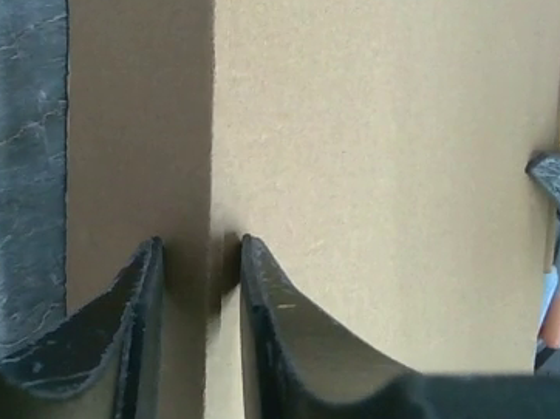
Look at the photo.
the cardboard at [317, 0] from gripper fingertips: 3 inches
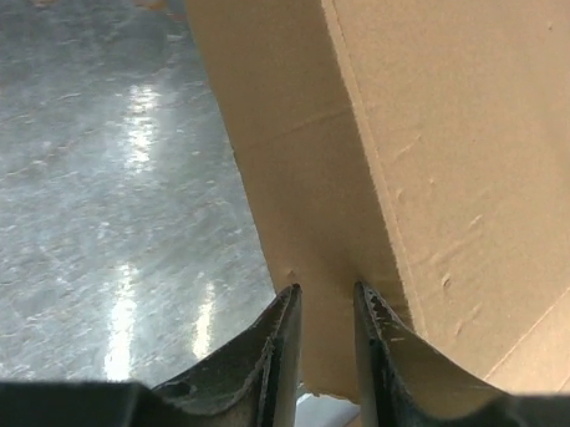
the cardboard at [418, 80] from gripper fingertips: 3 inches
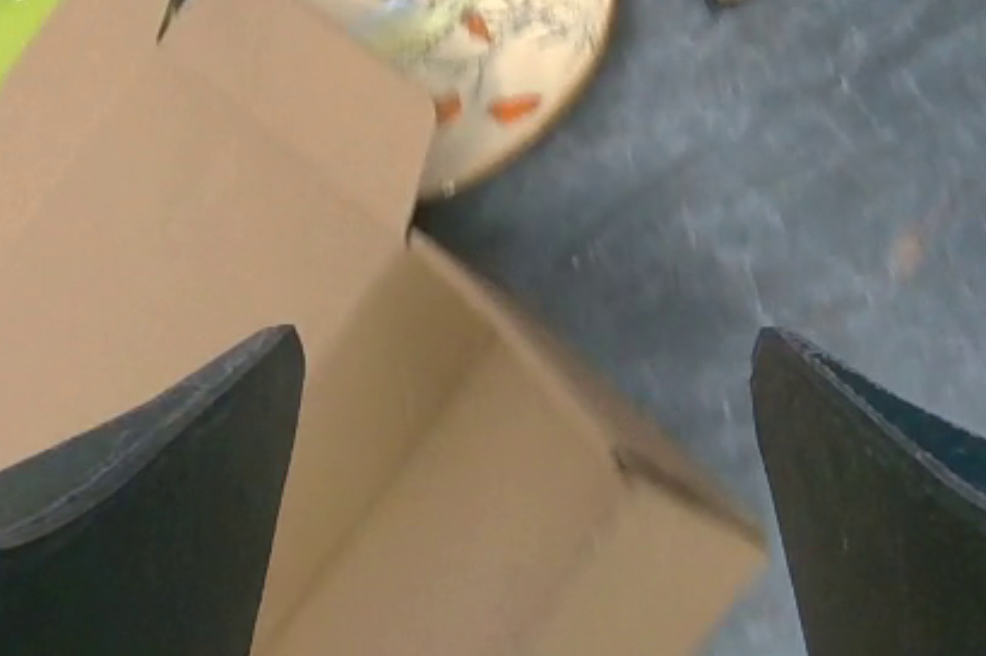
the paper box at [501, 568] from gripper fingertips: 11 inches
